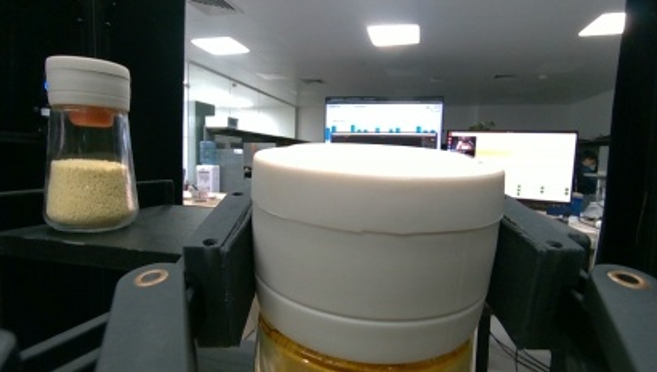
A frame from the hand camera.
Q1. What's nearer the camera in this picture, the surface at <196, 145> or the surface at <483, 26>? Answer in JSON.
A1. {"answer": "surface at <483, 26>"}

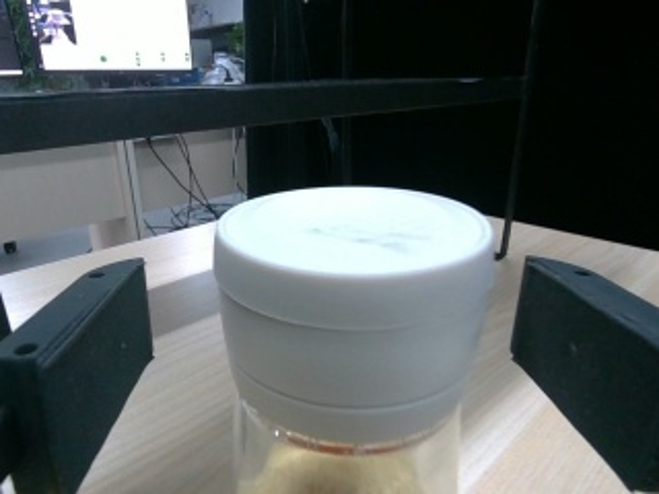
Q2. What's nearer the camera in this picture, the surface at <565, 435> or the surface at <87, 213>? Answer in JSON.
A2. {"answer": "surface at <565, 435>"}

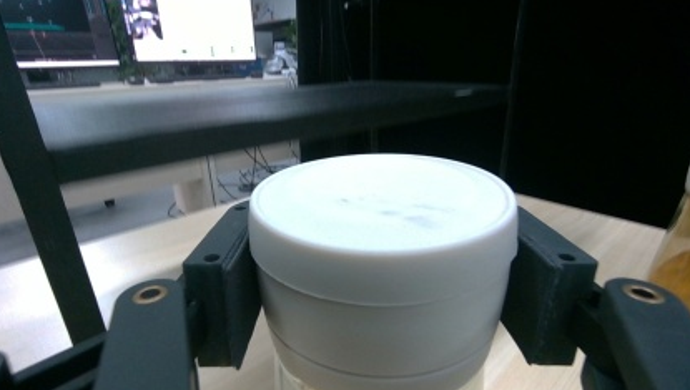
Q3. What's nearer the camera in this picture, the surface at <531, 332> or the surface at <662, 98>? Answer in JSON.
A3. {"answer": "surface at <531, 332>"}

